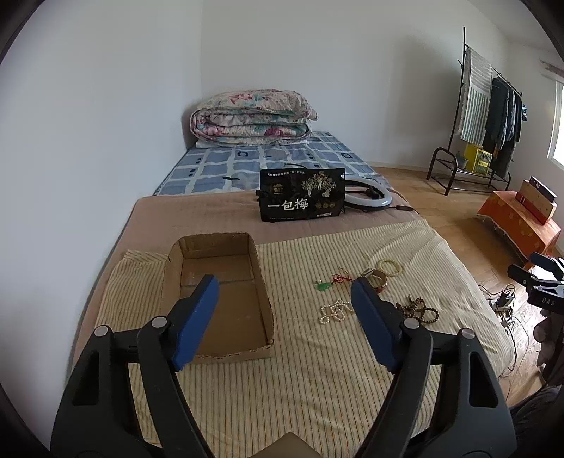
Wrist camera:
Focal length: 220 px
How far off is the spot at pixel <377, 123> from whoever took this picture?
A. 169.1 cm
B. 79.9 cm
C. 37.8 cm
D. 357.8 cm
A

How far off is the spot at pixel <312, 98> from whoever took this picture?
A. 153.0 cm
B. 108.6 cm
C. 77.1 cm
A

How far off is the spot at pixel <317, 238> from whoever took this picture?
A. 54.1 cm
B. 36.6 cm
A

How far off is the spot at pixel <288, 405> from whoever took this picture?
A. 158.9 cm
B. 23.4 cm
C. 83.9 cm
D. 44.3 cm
B

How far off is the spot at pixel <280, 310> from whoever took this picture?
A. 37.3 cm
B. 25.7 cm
A

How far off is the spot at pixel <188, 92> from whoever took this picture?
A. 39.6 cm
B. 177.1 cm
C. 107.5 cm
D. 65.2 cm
C

